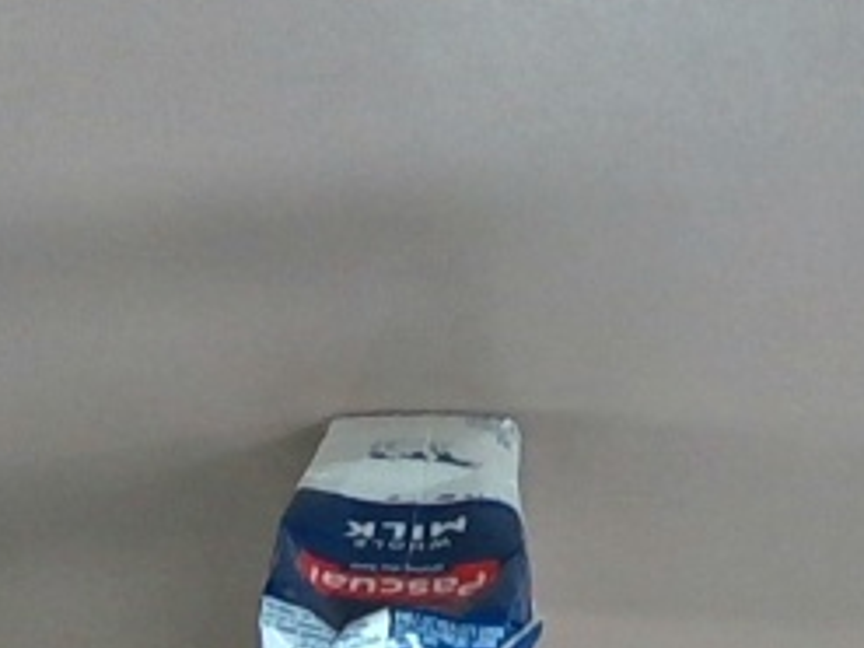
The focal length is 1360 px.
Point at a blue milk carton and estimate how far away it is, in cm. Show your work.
Pixel: (400, 625)
Endpoints: (260, 608), (534, 641)
Apparent span = sqrt((534 - 260)^2 + (641 - 608)^2) = 276 px
Real span ≈ 7.7 cm
Depth = focal length * real span / apparent span = 1360 * 7.7 / 276 = 37.9 cm
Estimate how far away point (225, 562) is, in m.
0.537
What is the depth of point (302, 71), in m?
0.505
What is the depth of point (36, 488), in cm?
52.9
